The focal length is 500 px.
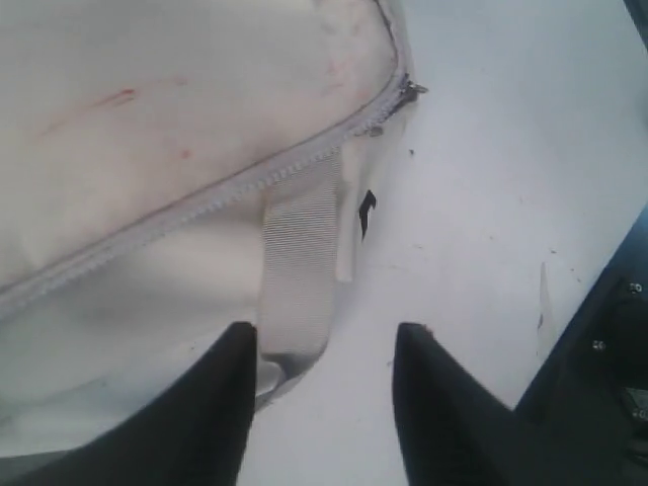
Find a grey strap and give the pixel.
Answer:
[299, 244]

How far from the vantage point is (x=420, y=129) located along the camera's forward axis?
36.0 cm

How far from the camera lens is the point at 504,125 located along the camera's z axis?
403 millimetres

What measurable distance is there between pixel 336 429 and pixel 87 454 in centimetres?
25.3

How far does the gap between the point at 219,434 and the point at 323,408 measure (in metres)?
0.23

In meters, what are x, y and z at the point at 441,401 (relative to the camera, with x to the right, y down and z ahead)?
(0.020, 0.030, 0.084)

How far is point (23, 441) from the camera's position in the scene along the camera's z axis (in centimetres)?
21.2

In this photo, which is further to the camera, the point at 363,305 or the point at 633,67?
the point at 633,67

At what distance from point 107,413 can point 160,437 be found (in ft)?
0.61

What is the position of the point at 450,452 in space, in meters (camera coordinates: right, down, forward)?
(0.020, 0.036, 0.078)

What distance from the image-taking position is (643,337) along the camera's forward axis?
0.36m

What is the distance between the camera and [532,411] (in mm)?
356

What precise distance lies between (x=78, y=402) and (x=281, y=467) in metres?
0.12

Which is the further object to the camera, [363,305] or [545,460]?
[363,305]

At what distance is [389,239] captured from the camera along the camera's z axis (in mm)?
330

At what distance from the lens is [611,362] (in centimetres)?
37.9

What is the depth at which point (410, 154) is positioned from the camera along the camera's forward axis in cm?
35.1

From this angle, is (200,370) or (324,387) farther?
(324,387)
